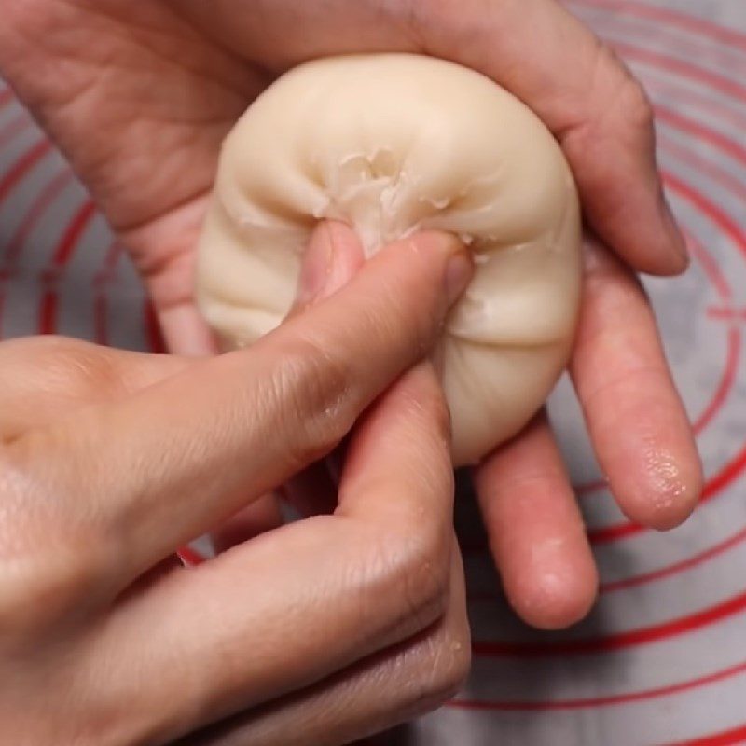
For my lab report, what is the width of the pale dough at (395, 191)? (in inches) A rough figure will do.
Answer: around 3in
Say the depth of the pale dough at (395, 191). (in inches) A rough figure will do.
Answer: around 12in
